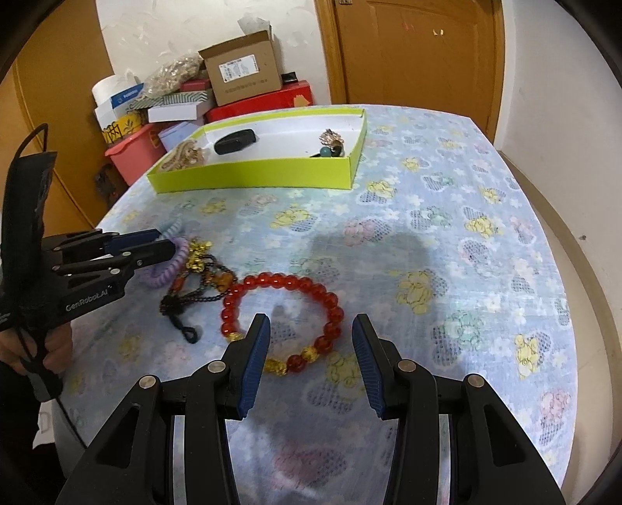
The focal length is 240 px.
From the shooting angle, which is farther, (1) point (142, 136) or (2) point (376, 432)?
(1) point (142, 136)

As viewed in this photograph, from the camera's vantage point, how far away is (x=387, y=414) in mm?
62

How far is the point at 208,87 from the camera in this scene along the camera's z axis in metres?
0.631

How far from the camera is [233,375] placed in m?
0.073

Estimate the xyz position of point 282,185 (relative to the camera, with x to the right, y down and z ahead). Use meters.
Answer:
(-0.026, -0.073, 0.224)

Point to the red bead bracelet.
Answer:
[331,307]

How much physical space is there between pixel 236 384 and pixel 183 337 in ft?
0.308

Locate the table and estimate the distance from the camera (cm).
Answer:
(447,233), 15.9 cm

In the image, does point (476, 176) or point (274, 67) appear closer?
point (476, 176)

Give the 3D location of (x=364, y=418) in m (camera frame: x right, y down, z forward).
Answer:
(0.027, 0.078, 0.097)

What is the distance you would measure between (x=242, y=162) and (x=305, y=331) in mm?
167

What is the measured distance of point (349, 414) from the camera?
0.328 feet

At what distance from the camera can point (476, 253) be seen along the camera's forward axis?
14.3 cm

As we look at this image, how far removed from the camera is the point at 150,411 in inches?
1.91

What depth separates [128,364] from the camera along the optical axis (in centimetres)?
13.0

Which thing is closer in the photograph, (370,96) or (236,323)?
(236,323)

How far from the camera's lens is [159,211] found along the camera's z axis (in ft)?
0.819

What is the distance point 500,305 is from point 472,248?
4.9 centimetres

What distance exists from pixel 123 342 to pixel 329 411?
0.166 metres
